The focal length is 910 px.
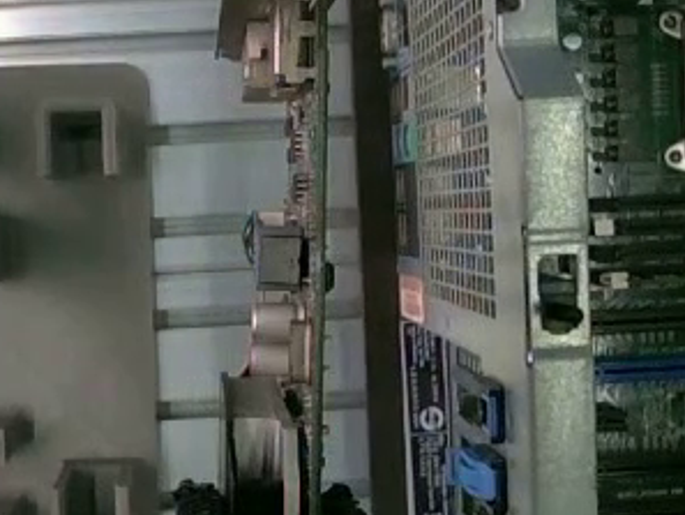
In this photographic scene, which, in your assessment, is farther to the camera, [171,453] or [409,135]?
[171,453]

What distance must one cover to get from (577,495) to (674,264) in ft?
0.610

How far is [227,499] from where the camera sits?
0.144 m

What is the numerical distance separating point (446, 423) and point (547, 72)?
192mm

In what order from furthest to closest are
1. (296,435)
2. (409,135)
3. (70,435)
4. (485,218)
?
(70,435)
(409,135)
(485,218)
(296,435)

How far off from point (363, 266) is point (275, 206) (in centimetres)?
4.6

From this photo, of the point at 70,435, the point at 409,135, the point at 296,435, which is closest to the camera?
the point at 296,435

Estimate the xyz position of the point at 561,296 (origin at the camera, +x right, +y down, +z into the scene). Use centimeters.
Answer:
(5.5, 1.0, 23.8)

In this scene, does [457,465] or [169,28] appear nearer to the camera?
[457,465]

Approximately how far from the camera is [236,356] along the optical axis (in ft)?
1.297

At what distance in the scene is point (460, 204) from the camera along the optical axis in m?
0.293

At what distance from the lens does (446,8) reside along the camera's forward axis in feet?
0.971

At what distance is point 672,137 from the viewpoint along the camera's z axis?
0.398 meters

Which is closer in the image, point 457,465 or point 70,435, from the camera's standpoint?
point 457,465

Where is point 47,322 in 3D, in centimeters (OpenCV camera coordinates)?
(-12.6, 2.8, 37.7)

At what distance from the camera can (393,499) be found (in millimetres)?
392

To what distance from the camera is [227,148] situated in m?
0.391

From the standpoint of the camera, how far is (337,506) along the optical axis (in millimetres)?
147

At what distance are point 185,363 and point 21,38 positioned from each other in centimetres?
15.8

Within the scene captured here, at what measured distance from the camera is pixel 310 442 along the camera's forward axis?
13.7 cm

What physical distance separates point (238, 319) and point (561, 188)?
19.3 centimetres

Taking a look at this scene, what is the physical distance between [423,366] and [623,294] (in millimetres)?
89

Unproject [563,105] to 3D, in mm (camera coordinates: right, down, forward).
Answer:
(55, -38, 235)
